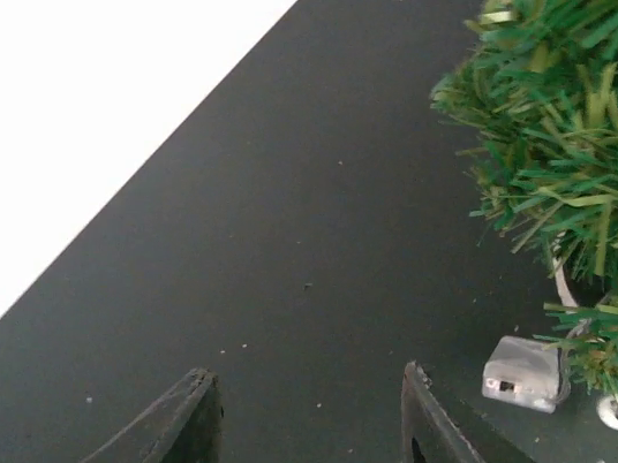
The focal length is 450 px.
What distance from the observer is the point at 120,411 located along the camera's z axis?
14.91 inches

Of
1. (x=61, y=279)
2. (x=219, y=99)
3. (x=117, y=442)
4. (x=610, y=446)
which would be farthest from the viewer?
(x=219, y=99)

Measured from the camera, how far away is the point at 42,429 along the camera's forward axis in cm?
40.2

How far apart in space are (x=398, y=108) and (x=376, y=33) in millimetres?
120

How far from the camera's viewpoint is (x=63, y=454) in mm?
379

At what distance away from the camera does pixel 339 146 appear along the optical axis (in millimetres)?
431

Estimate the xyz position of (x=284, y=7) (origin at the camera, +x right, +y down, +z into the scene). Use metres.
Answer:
(-0.032, -0.290, 0.585)

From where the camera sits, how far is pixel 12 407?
1.411 feet

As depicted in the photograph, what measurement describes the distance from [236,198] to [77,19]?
22.7 cm

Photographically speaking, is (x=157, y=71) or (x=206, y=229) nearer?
(x=206, y=229)

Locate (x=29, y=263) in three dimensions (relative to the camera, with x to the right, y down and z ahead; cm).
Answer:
(-31.3, 3.6, 50.4)

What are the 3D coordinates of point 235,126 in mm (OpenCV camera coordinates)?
(-82, -118, 507)

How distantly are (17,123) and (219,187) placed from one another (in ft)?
0.66

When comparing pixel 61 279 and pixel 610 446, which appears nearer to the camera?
pixel 610 446

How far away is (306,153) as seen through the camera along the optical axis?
1.456 feet

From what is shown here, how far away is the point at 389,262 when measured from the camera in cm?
35.1

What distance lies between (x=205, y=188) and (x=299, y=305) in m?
0.18

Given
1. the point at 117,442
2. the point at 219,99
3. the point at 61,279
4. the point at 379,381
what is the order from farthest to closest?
the point at 219,99 → the point at 61,279 → the point at 379,381 → the point at 117,442

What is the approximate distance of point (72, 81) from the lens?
17.77 inches

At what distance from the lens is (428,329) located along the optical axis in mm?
314

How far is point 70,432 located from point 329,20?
508mm

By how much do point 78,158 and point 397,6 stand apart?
38.8cm

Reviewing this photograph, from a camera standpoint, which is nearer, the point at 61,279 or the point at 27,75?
the point at 27,75
